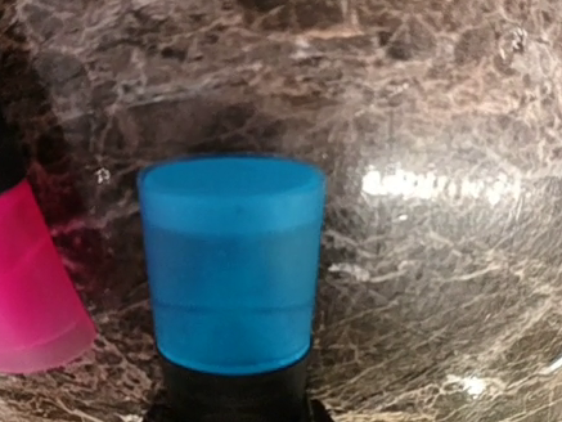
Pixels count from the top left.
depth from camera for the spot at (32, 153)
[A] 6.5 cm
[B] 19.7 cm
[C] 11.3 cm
A
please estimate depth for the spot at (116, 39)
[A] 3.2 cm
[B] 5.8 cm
B
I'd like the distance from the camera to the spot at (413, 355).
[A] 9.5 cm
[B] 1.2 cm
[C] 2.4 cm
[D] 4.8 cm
A
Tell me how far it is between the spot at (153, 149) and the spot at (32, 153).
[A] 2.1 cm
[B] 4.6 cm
A
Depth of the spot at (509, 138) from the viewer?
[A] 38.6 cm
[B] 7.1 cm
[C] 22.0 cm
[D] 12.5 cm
B
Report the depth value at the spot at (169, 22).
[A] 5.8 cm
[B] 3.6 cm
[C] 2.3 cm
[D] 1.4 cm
A
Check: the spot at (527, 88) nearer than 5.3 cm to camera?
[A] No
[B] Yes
A
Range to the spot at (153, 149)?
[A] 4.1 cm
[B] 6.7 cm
B
